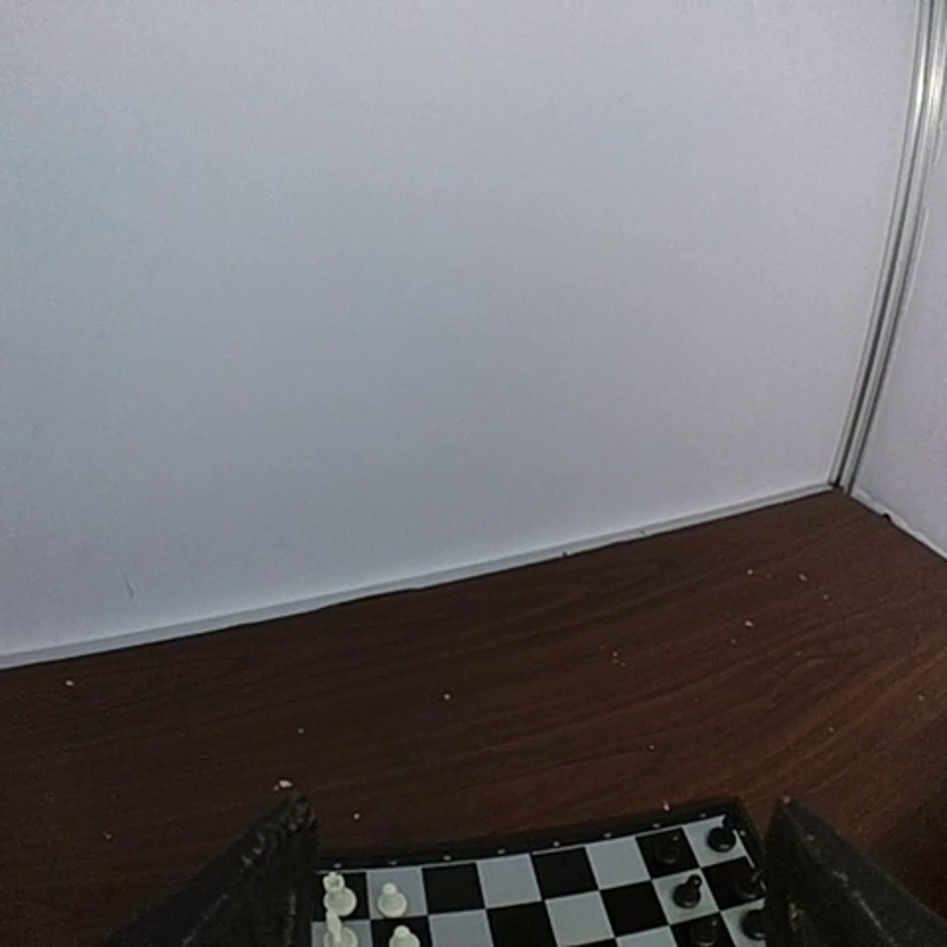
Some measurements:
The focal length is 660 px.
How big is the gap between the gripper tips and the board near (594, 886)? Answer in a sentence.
Right now, the board is 0.292 m from the gripper tips.
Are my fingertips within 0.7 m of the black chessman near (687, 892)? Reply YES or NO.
YES
